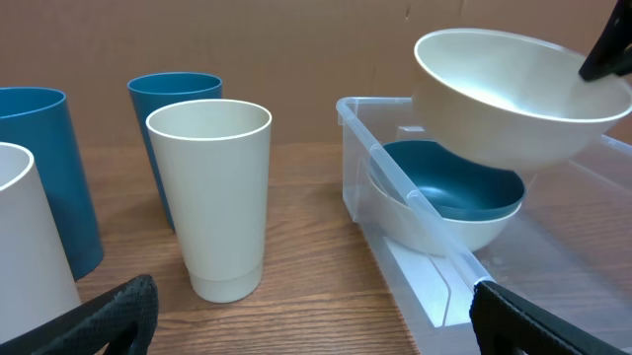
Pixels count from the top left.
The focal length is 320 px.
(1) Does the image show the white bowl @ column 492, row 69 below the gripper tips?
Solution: No.
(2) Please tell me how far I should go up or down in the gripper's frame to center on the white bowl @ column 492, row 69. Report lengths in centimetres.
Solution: The gripper's vertical error to the white bowl @ column 492, row 69, expressed in its own frame, is 2.8 cm up.
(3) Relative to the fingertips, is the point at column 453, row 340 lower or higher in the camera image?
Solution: The point at column 453, row 340 is lower in the camera image.
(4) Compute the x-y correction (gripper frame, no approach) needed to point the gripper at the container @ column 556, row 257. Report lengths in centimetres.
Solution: In the gripper frame, pointing the fingers straight at the container @ column 556, row 257 calls for a shift of 27.7 cm right and 17.2 cm down.
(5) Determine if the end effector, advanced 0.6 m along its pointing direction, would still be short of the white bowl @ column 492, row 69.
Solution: no
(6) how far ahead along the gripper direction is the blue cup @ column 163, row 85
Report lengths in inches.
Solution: Ignoring sideways offset, the blue cup @ column 163, row 85 is ahead of the fingertips along the approach axis by 10.9 in.
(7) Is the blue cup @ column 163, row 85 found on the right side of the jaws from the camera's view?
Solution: no
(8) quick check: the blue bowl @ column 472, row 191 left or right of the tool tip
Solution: Compared with the jaws, the blue bowl @ column 472, row 191 is off to the right.
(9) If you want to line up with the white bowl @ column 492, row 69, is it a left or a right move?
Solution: Measured against the claw, the white bowl @ column 492, row 69 lies right.
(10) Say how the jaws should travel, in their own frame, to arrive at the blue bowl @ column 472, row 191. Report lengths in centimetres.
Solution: In the end effector's own frame, reaching the blue bowl @ column 472, row 191 takes a move of 19.7 cm right, 12.2 cm down and 28.8 cm forward.
